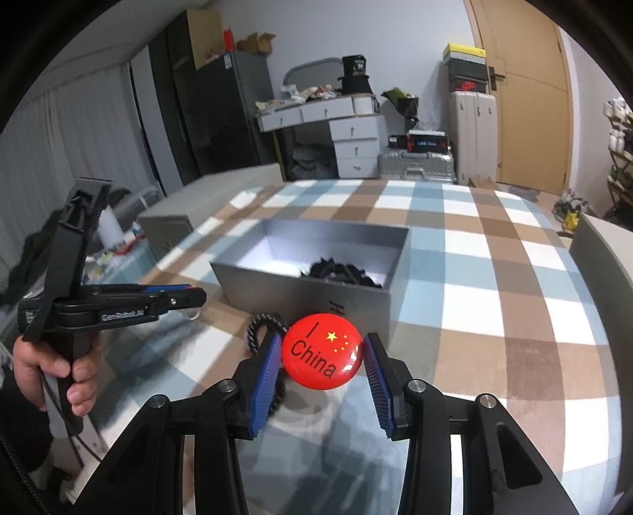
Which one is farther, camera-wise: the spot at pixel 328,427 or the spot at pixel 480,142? the spot at pixel 480,142
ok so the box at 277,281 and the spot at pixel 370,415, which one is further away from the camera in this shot the box at 277,281
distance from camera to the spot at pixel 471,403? ~66 millimetres
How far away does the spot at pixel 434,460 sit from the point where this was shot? ~43 millimetres
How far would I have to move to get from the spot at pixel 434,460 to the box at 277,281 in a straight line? ~171 millimetres
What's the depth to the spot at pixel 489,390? ~139 millimetres
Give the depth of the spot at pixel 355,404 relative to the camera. ~159 millimetres
